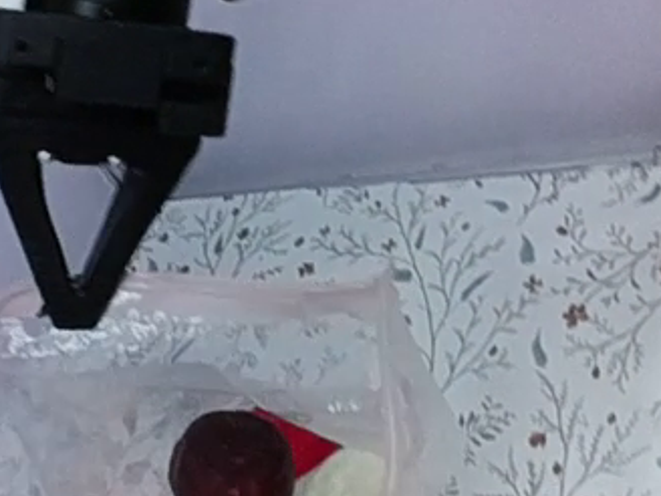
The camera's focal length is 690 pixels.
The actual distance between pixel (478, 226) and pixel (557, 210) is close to 67 mm.
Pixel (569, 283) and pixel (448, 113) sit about 229 mm from each other.
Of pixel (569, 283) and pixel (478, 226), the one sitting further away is pixel (478, 226).
